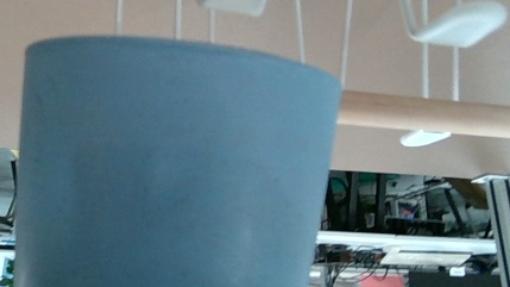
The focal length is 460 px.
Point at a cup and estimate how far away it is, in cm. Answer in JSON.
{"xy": [172, 237], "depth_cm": 9.0}
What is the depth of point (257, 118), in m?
0.089
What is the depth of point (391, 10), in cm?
40.5
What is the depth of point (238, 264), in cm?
9.4
